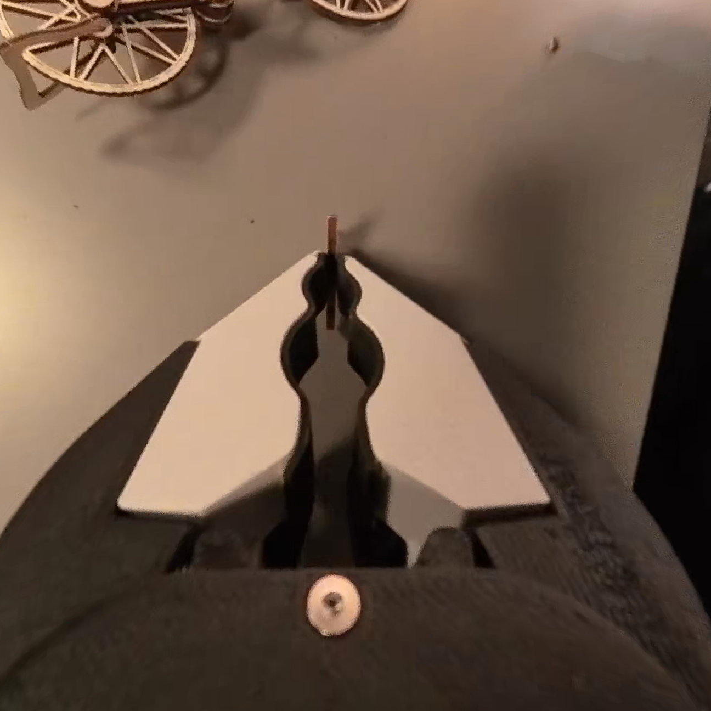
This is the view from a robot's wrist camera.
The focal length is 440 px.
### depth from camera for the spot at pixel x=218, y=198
It's roughly 0.164m from the lens.

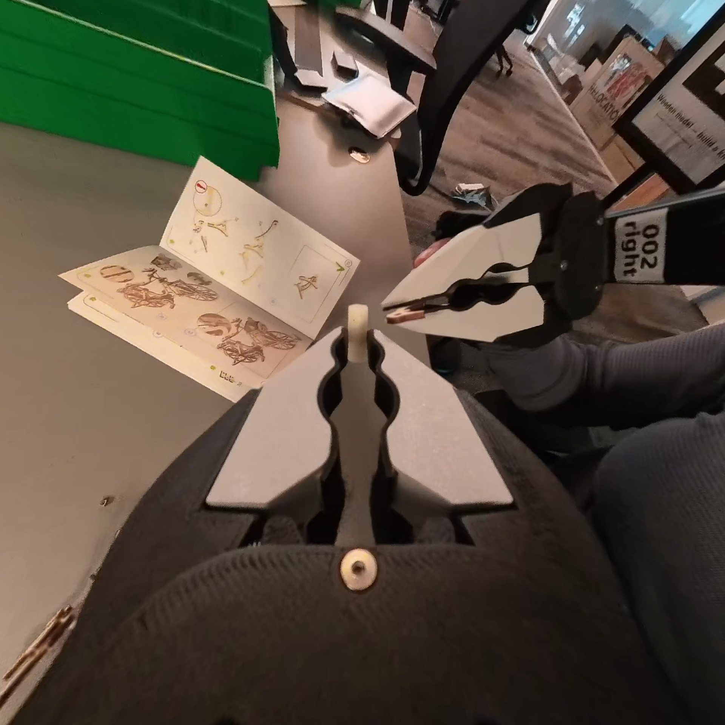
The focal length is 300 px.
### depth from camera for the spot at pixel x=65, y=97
It's roughly 0.262m from the lens.

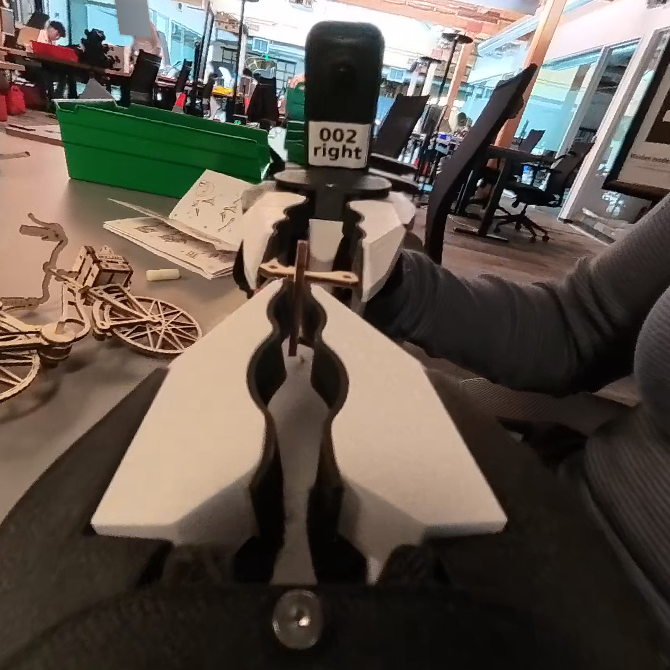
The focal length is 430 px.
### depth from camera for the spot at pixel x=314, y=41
It's roughly 0.233m from the lens.

